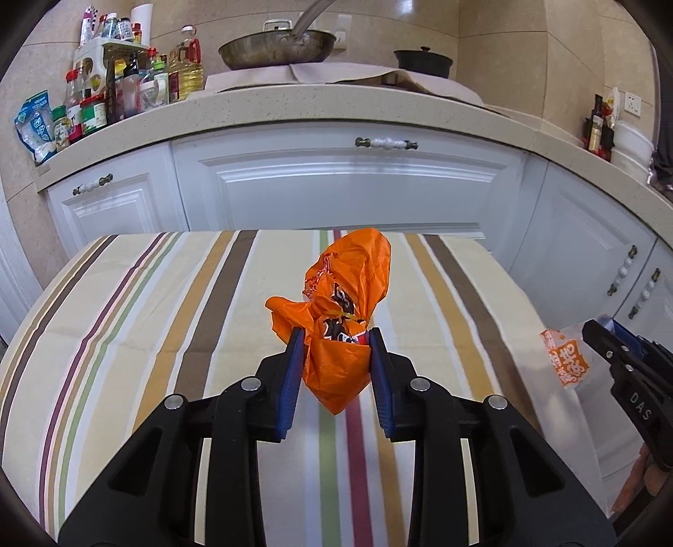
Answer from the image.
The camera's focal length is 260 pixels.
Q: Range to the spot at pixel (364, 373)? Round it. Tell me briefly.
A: The spot at pixel (364, 373) has a depth from the camera of 11 cm.
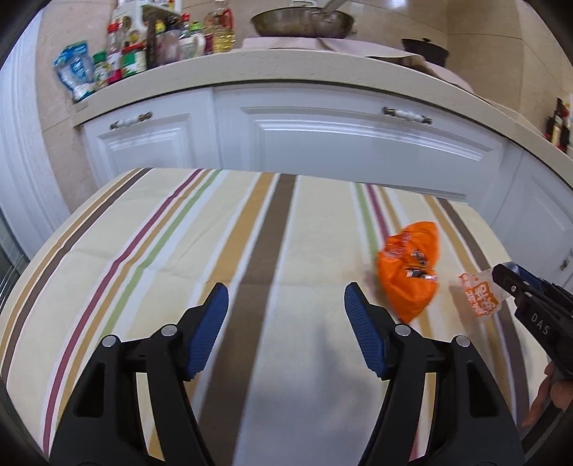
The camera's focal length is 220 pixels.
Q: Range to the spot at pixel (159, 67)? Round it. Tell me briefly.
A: The spot at pixel (159, 67) has a depth from the camera of 28 cm.
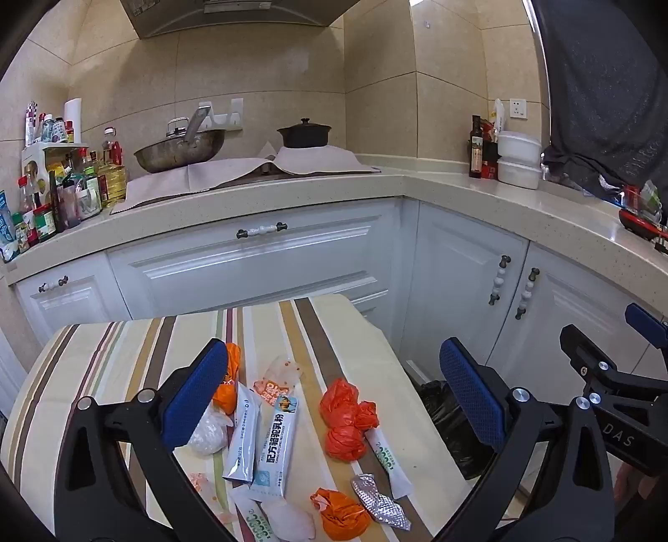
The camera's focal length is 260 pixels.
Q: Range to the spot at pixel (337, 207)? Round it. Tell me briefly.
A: The spot at pixel (337, 207) has a depth from the camera of 64 cm.
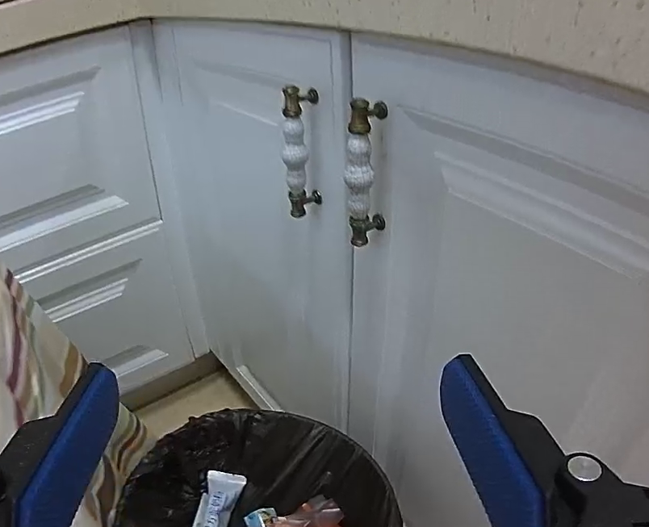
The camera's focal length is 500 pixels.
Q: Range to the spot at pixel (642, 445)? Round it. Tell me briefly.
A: The spot at pixel (642, 445) has a depth from the camera of 26 cm.
